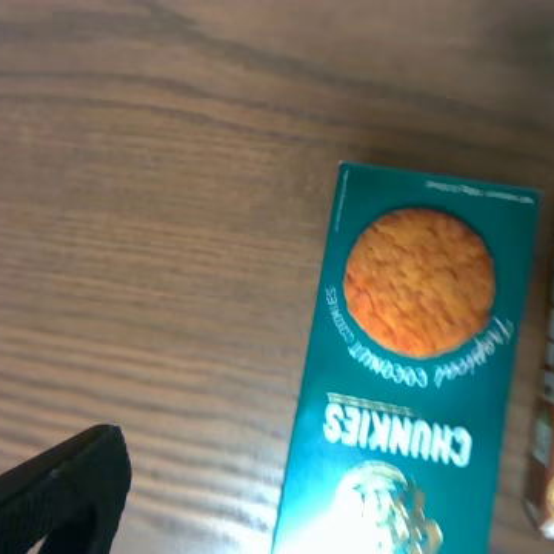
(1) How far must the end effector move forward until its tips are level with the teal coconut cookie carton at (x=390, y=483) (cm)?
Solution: 6.2
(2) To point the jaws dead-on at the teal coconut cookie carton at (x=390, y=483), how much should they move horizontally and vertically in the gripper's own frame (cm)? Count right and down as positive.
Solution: [1.5, 7.8]
